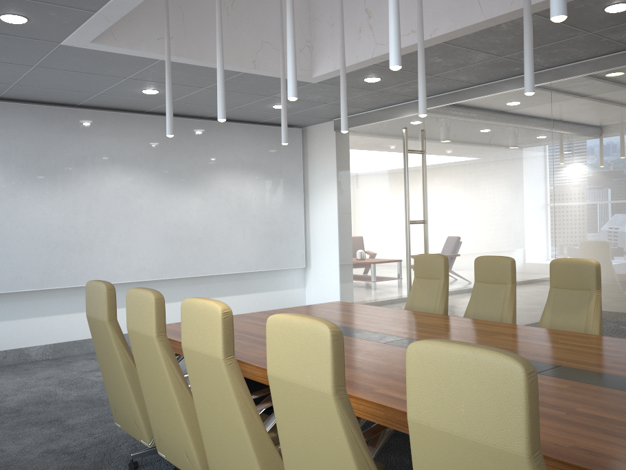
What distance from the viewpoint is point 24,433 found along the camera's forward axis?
5.40 meters

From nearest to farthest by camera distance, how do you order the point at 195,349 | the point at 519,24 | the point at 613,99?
the point at 195,349, the point at 519,24, the point at 613,99

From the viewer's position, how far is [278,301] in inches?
425

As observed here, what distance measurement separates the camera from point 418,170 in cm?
884

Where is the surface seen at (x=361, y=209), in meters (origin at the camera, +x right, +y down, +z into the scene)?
(0.79, -0.41, 9.83)

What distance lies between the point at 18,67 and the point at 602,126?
6358mm

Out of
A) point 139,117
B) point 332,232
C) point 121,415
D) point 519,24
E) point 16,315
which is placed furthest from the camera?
point 332,232

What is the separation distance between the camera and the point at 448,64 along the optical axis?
22.3ft

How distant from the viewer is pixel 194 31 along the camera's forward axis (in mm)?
6297

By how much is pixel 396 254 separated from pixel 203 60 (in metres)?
4.32

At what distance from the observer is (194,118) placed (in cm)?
981

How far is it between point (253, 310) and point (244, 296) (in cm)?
30

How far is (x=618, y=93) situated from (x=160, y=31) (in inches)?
191

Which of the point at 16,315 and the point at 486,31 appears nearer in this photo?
the point at 486,31

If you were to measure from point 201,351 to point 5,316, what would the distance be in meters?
6.23

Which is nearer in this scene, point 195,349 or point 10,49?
point 195,349

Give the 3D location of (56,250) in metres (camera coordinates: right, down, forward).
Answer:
(-3.48, 0.20, 8.33)

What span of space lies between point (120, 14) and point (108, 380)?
113 inches

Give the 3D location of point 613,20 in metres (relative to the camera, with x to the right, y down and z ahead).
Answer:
(2.69, -1.92, 5.38)

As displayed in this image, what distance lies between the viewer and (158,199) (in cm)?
922

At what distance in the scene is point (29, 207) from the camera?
26.6 feet

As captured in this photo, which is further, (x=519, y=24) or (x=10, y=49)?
(x=10, y=49)

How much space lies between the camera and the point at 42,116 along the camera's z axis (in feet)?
27.0
